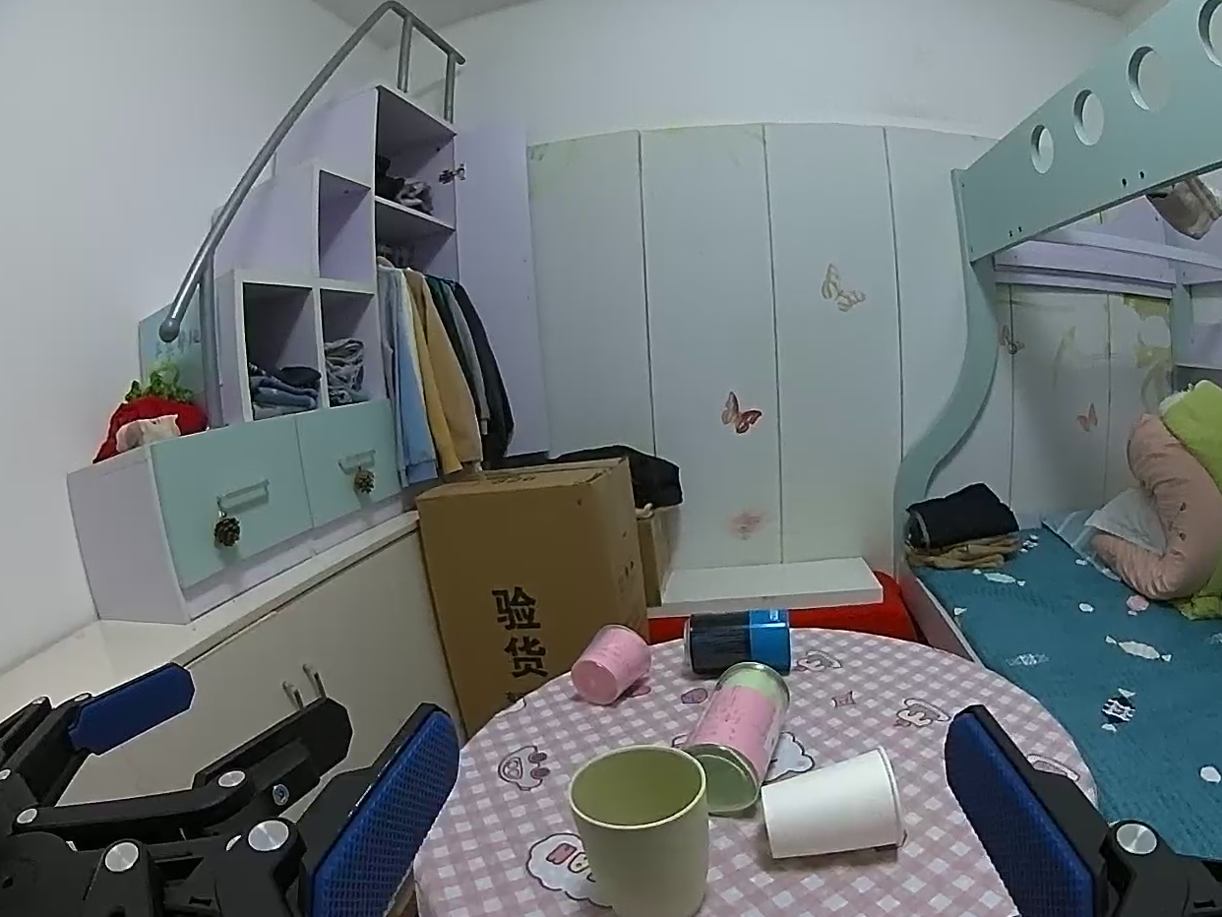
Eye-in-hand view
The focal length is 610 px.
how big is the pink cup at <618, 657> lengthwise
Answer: It's 4 inches long.
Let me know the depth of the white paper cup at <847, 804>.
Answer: It's 14 inches away.
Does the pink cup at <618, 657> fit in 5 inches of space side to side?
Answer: Yes.
